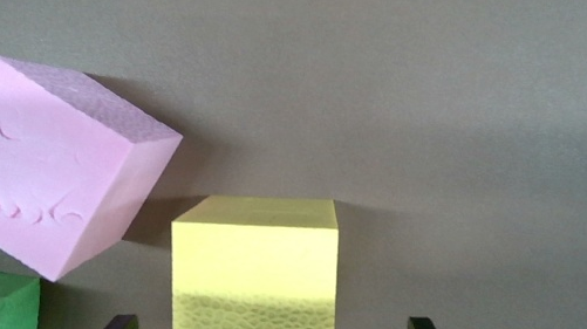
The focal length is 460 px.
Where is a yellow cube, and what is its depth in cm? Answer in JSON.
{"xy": [253, 289], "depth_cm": 16.5}
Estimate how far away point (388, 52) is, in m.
0.21
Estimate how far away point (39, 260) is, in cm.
16.9
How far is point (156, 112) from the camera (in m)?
0.22
